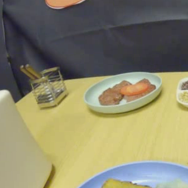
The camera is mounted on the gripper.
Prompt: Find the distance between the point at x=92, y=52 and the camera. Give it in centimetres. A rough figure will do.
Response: around 82 centimetres

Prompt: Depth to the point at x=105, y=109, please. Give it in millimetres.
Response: around 427 millimetres

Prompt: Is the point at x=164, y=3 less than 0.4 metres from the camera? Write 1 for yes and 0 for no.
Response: 0

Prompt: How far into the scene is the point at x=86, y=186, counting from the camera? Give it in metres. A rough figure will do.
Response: around 0.23 metres

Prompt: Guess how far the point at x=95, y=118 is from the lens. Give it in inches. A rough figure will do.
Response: around 18 inches

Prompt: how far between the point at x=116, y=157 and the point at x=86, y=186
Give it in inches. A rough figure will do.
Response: around 4 inches

